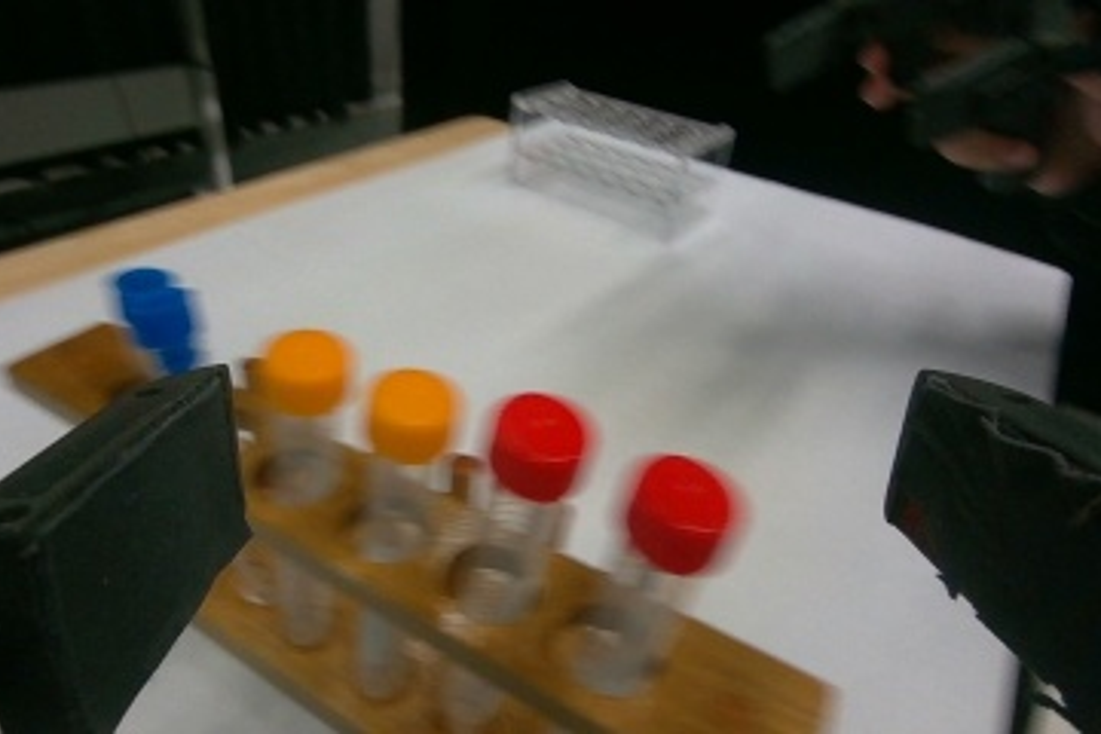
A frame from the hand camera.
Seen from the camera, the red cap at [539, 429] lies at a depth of five inches.
